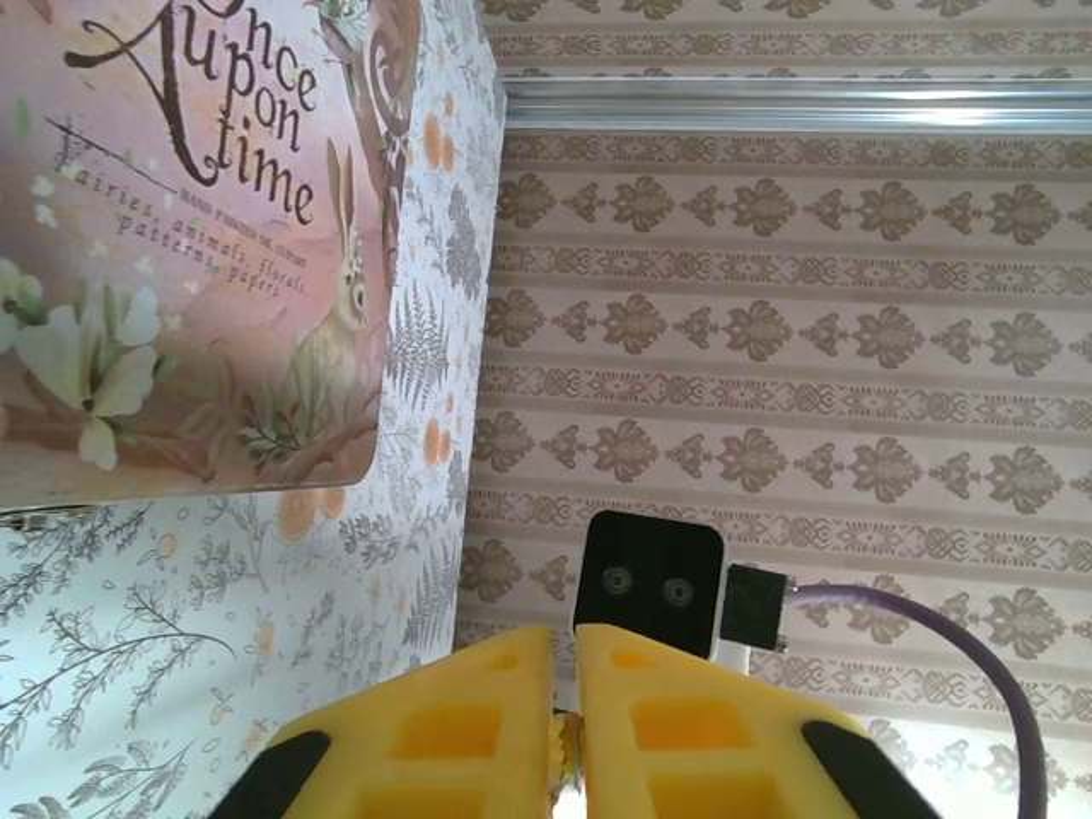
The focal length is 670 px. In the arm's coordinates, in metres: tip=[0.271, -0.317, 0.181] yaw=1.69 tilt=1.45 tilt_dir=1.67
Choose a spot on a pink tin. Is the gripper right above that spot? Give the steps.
Pink tin: pixel (188, 256)
Spot straight below the gripper: (50, 611)
Gap right in the picture ≈ 0.051 m
Gap up in the picture ≈ 0.042 m
Picture right, in the arm's axes = (cos(yaw), sin(yaw)) = (cos(1.69), sin(1.69)) = (-0.119, 0.993)
Picture up, in the arm's axes = (-sin(yaw), cos(yaw)) = (-0.993, -0.119)
Move = gap right × picture right + gap up × picture up = 0.051 × (-0.119, 0.993) + 0.042 × (-0.993, -0.119) = (-0.048, 0.046) m
Target = tip + move = (0.271, -0.317) + (-0.048, 0.046) = (0.223, -0.271) m
Length of the move = √((-0.048)² + 0.046²) = 0.066 m
Lined up (within 0.02 m)? 0.066 ≥ 0.02, so no
